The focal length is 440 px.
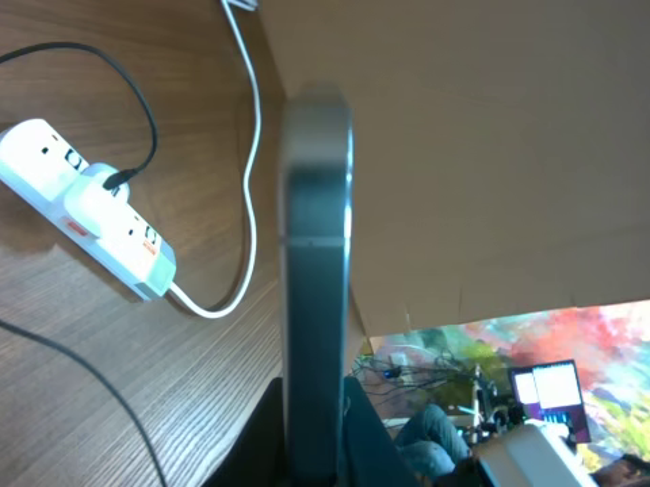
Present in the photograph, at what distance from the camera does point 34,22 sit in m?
0.419

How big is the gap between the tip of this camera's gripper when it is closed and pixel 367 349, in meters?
0.955

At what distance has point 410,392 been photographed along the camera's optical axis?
248.2cm

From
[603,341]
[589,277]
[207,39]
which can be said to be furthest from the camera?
[603,341]

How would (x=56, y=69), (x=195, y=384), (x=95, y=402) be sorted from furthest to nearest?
1. (x=195, y=384)
2. (x=56, y=69)
3. (x=95, y=402)

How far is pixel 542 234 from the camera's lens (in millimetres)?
832

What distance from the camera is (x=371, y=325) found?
1015mm

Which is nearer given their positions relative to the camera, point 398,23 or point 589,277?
point 398,23

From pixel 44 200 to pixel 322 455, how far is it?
0.394 meters

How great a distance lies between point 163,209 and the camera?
0.526 metres

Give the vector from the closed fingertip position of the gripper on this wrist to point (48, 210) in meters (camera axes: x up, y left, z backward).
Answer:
(0.063, 0.239, -0.281)

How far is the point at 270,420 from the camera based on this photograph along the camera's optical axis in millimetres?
72

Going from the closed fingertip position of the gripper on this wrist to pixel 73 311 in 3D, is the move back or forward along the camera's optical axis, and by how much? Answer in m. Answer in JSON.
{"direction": "forward", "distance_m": 0.302}

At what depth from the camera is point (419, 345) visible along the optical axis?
8.142 ft

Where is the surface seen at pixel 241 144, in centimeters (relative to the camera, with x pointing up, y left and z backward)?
(16.2, 13.6, -71.3)

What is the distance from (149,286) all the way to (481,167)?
0.628m

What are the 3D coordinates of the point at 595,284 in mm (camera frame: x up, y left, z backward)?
(-78, -512, -835)

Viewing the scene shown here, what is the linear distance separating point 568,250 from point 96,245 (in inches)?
31.19

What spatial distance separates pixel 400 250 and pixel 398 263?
2.9 centimetres

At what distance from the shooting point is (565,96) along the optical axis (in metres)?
0.743

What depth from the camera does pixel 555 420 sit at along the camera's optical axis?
2296mm

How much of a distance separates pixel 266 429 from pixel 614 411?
2849 millimetres

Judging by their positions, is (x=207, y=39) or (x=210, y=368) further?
(x=207, y=39)

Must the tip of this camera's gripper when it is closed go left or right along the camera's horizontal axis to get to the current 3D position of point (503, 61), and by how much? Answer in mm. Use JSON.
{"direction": "right", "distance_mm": 307}

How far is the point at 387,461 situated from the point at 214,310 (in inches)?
21.25

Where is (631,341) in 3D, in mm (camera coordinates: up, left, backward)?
(-488, -1522, -2181)
